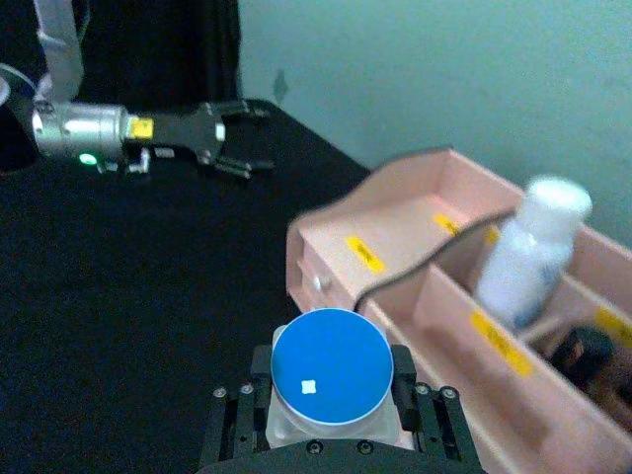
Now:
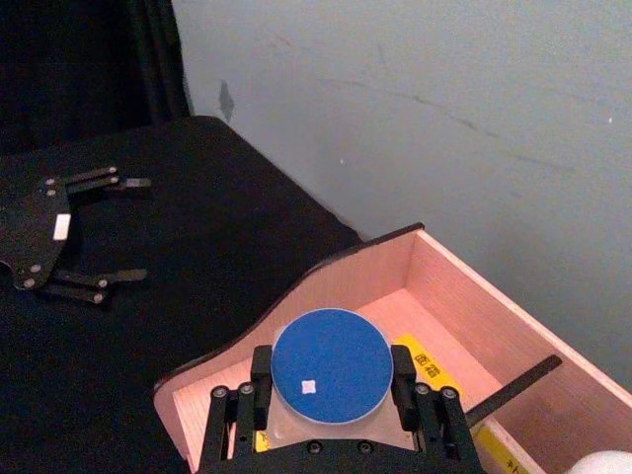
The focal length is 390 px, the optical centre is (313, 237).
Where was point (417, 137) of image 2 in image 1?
[445, 103]
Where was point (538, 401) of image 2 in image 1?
hidden
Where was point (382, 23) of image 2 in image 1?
[426, 24]
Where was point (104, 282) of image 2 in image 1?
[249, 167]
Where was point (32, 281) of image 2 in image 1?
[207, 160]
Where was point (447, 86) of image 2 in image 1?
[469, 66]
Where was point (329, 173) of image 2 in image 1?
[371, 138]
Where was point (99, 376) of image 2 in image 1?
[217, 253]
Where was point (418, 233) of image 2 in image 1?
[449, 152]
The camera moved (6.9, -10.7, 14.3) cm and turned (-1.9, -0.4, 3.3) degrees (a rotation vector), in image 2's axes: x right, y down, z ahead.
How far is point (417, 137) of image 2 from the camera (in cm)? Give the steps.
In image 1: (445, 103)
Lens distortion: small
Without the rotation = (445, 103) rotated by (1.9, 0.4, -3.3) degrees = (441, 80)
Disparity in y = 80 - 137 = -57 px
Pixels from centre = 80 - 237 = -157 px
Depth = (focal length · move down - pixels from centre · move ahead) / disparity = (390 · (-10.7) - (-157) · 14.3) / (-57) = (-4173 - (-2245.1)) / (-57) = -1927.9 / (-57) = 33.8 cm
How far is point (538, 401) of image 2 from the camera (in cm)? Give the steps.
In image 1: hidden, so can't triangulate
Depth ≈ 20.1 cm
